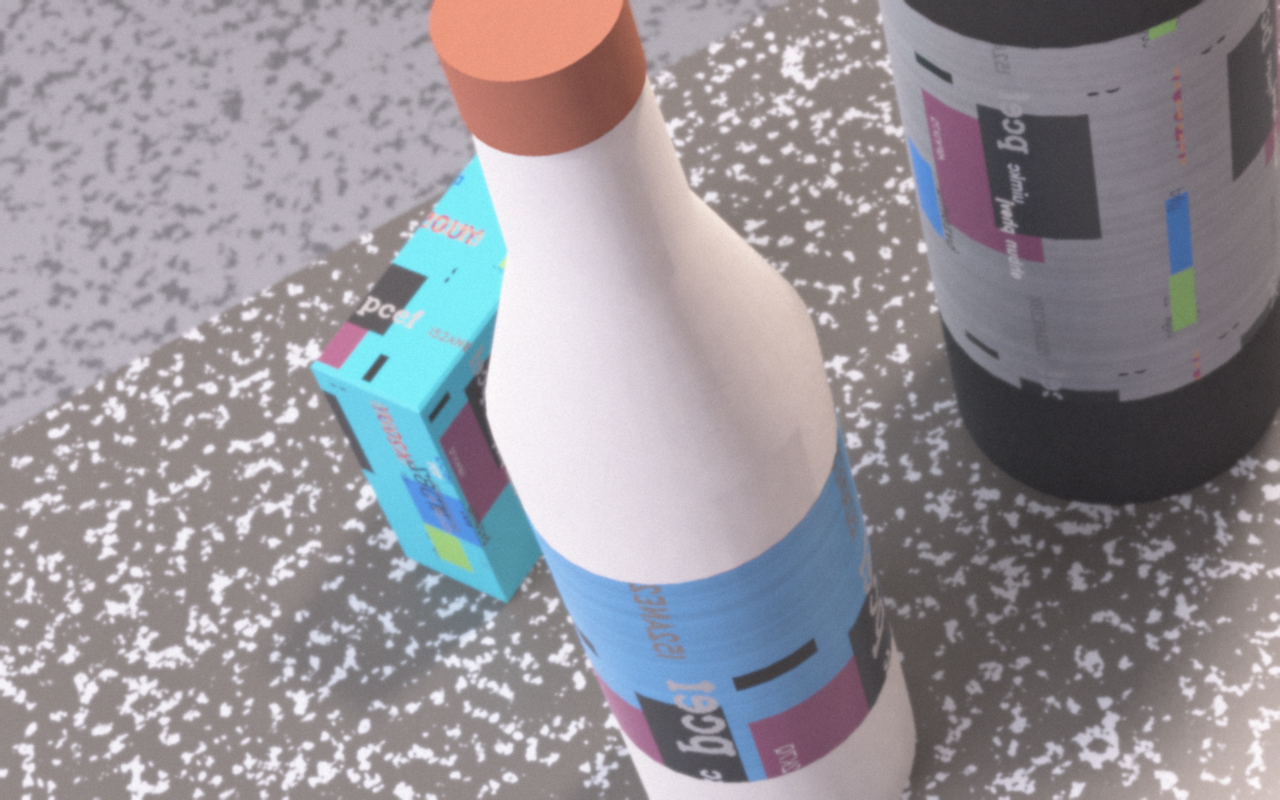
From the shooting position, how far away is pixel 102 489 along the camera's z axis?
2.201 ft

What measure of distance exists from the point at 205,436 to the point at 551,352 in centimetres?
24.3

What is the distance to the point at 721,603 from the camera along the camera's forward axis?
48.8 centimetres

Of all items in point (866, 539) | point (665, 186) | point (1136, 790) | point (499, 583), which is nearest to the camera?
point (665, 186)

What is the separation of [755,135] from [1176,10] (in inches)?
8.59

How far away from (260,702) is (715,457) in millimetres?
202

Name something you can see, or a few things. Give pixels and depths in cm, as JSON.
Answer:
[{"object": "bottle", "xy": [671, 430], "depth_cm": 45.5}]

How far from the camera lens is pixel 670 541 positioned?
47.1 cm

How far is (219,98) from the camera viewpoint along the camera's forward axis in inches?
80.89

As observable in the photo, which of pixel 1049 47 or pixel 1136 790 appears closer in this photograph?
pixel 1049 47

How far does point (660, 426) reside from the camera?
45.4 centimetres

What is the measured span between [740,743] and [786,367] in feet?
0.315

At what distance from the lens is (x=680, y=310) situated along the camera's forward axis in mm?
445

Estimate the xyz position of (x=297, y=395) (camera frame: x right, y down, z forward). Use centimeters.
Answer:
(-8.5, -0.1, 67.6)

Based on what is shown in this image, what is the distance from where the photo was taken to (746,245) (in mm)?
468

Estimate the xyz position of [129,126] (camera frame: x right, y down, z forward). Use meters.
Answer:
(-0.386, -0.207, 2.057)

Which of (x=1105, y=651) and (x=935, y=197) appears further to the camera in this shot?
(x=1105, y=651)

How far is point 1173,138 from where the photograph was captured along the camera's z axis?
513 mm
